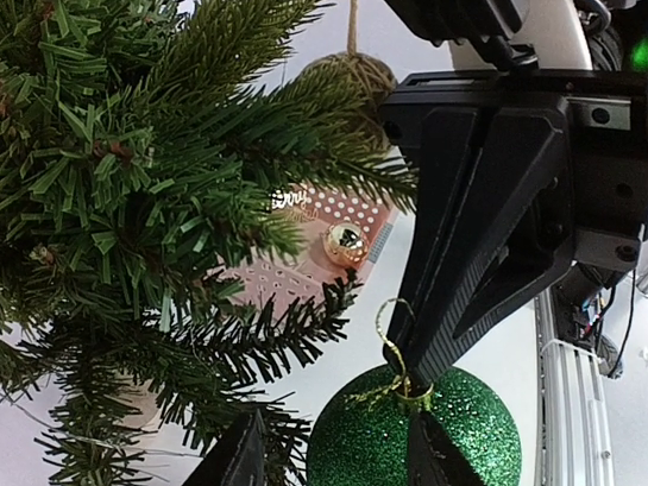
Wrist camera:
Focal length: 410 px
**Question:** Of the tree at (131, 153) or the green glitter ball at (358, 441), which would a left-moving sweep hit last? Format: JSON
**Answer:** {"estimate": "the tree"}

**Question:** If things can only be pushed leftward in the camera's view, which of the green glitter ball at (358, 441) or the tree at (131, 153) should be pushed to widen the gap between them? Format: JSON
**Answer:** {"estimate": "the tree"}

